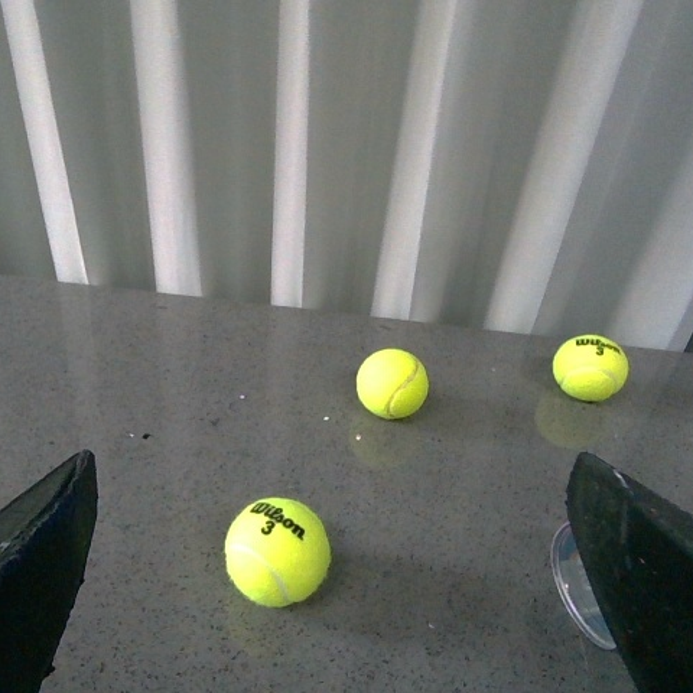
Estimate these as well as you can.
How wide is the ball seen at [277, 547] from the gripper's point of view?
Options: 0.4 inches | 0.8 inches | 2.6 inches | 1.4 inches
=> 2.6 inches
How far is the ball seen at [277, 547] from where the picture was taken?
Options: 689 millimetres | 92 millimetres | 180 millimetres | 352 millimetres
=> 352 millimetres
